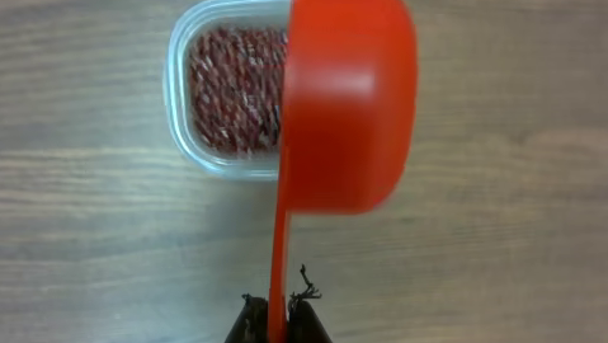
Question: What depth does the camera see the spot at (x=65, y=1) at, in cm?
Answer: 30.4 centimetres

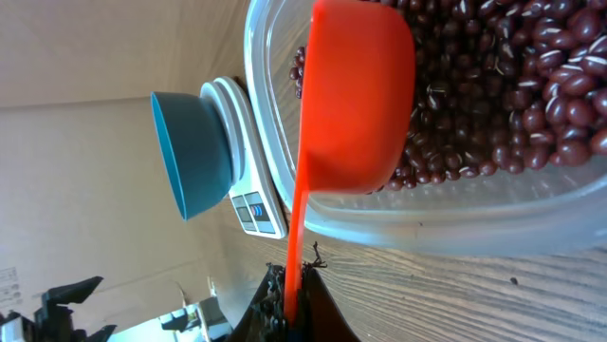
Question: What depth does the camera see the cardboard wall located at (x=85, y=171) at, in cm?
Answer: 98.7 centimetres

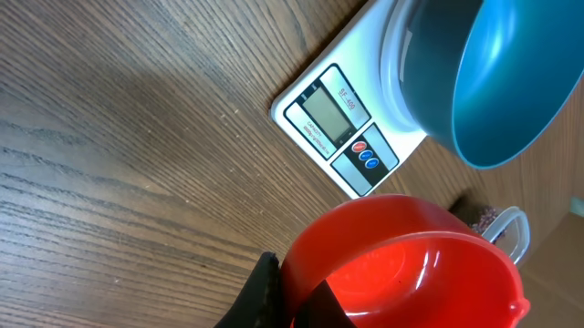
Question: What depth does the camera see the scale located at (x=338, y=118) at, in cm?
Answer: 24.7 centimetres

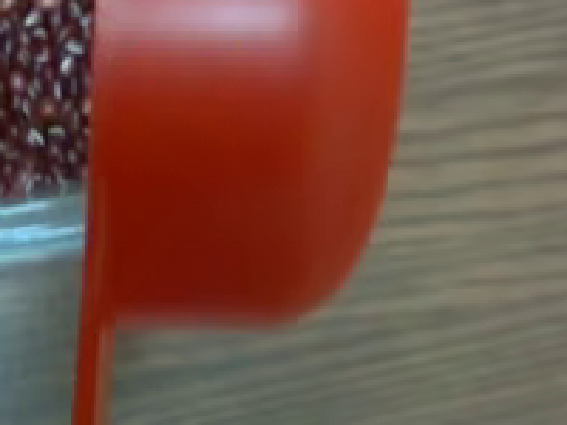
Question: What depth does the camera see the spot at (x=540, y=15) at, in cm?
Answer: 32.4 centimetres

